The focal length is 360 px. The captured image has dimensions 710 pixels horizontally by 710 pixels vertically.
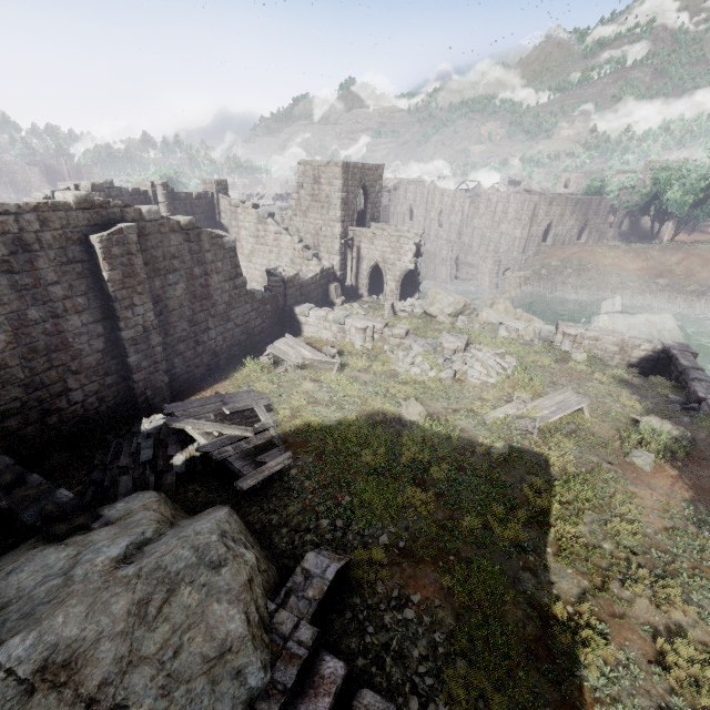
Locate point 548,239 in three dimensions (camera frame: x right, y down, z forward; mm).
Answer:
(25851, -15481, 47406)

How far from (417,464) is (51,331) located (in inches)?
450

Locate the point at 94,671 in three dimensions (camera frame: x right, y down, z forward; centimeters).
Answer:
(-361, 440, 493)

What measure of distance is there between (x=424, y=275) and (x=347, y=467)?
44279mm

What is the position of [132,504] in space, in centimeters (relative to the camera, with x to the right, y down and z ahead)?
(-522, 350, 833)

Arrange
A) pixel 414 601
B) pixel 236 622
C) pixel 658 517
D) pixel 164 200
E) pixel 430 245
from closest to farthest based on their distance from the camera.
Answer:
1. pixel 236 622
2. pixel 414 601
3. pixel 658 517
4. pixel 164 200
5. pixel 430 245

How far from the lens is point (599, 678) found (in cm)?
605

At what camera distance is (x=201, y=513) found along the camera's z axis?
8.56 metres

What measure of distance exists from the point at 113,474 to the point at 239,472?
386 centimetres

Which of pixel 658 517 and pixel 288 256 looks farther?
pixel 288 256

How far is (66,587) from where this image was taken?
5980mm

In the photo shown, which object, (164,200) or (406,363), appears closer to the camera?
(406,363)

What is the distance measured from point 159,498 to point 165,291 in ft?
26.0

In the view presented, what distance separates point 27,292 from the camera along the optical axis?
31.3 feet

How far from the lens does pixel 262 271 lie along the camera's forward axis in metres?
26.4

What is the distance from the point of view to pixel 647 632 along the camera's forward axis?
6617mm

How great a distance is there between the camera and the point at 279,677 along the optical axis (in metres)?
5.44

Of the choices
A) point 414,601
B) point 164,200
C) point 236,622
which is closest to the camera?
point 236,622

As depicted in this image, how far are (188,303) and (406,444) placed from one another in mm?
10221

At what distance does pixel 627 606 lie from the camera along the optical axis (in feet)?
23.2

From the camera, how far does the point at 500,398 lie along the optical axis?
14.2 meters

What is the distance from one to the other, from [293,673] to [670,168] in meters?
61.7

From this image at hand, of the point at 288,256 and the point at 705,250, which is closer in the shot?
the point at 288,256
